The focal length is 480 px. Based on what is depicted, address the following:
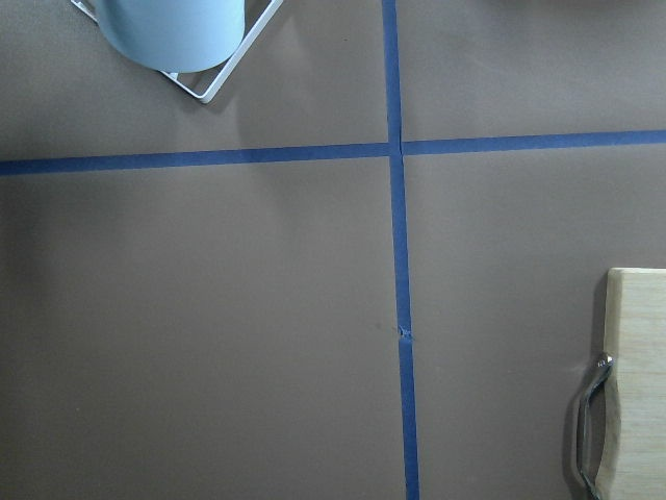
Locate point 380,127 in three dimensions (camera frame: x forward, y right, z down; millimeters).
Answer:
(346, 33, -89)

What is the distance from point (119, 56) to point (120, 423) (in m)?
0.260

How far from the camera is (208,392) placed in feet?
1.145

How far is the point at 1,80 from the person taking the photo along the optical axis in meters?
0.336

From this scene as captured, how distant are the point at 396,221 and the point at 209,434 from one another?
205 mm

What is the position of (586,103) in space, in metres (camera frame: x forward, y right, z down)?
(0.350, 0.183, -0.108)

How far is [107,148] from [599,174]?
0.353 m

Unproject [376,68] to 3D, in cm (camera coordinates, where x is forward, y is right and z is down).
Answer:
(34.4, 3.0, -13.1)

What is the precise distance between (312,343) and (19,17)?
0.308 metres

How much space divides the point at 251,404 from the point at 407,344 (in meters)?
0.121

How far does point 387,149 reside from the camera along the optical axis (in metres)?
0.347

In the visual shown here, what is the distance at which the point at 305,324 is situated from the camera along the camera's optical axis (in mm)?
350

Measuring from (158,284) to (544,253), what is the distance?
0.279 m

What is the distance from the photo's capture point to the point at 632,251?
1.164 ft

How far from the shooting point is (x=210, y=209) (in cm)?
34.4

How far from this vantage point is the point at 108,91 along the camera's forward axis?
0.339 meters

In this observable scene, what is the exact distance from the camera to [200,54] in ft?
0.800

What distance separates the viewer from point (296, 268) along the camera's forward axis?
34.8cm
